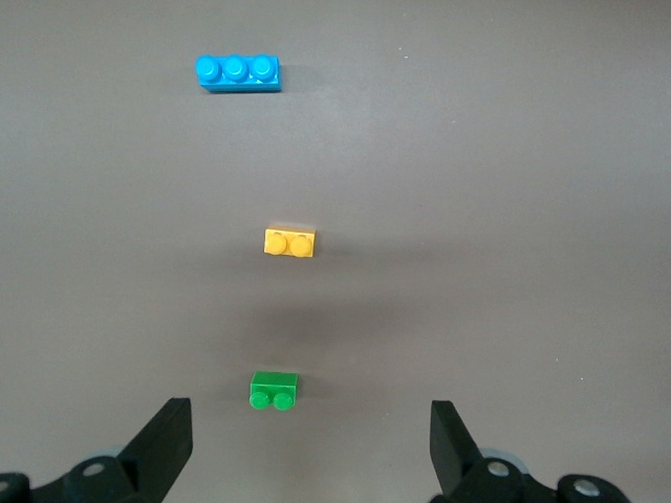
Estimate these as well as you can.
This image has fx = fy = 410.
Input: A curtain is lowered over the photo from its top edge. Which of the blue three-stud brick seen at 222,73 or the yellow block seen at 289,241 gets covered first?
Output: The blue three-stud brick
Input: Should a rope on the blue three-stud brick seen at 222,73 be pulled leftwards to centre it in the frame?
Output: No
